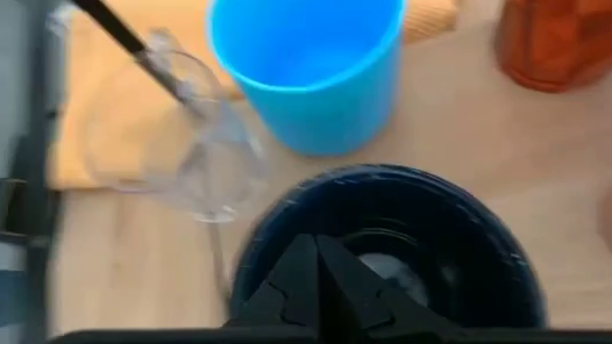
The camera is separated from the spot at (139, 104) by 31 cm.
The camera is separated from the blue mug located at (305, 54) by 23 cm.
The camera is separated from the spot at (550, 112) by 22 cm.
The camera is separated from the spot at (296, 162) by 24 cm.
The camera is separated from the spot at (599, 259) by 19 cm.
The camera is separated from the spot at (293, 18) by 21 cm.
